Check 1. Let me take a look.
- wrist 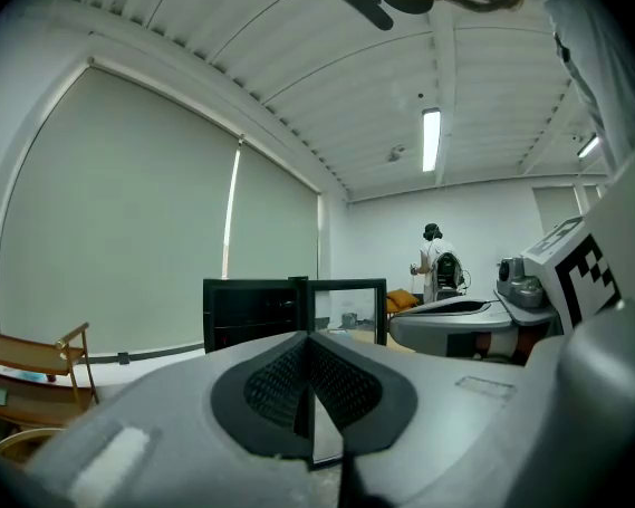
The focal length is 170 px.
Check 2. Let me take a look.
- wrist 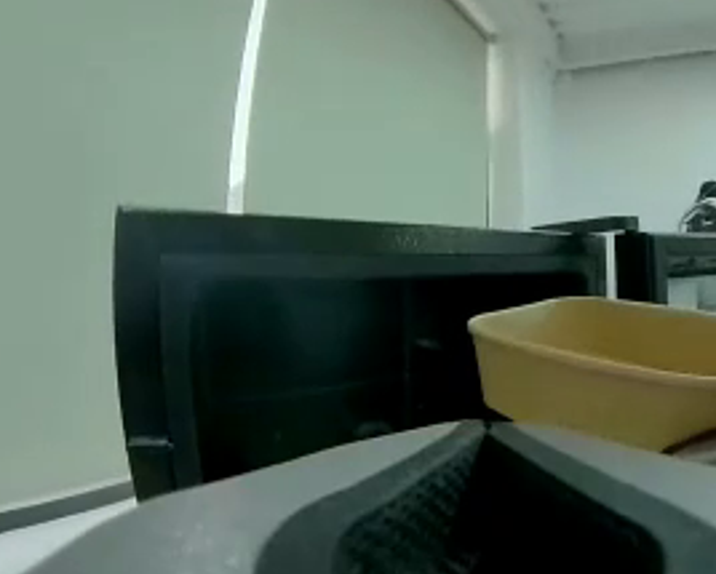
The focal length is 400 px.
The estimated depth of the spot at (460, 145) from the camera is 212cm.
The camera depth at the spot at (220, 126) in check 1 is 133cm.
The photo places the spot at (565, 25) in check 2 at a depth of 244cm.
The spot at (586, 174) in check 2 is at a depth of 278cm.
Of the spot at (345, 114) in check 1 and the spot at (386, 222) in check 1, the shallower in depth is the spot at (345, 114) in check 1.
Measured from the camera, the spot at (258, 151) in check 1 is 180cm away.
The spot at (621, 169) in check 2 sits 259cm from the camera.
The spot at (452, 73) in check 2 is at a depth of 202cm.
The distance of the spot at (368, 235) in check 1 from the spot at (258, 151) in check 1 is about 260cm.
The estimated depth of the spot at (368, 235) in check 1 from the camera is 347cm.
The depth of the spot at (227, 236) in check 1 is 144cm.
